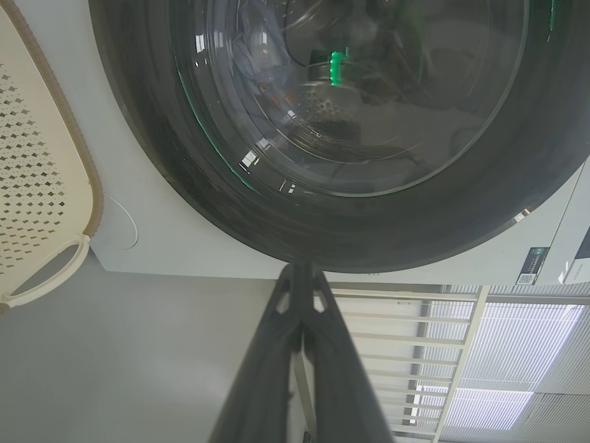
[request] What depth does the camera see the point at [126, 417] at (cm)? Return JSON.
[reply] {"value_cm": 59.4}
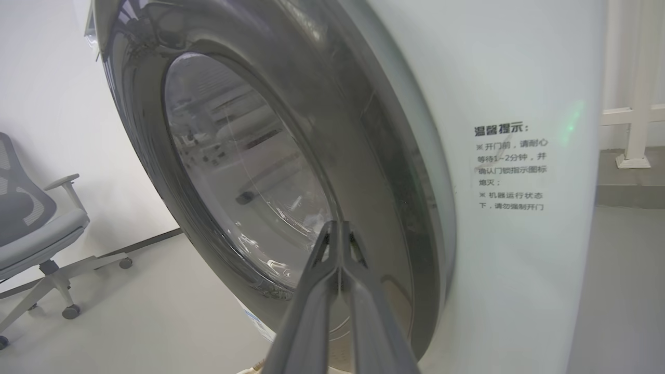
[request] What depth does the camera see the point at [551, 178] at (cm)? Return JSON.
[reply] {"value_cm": 9.4}
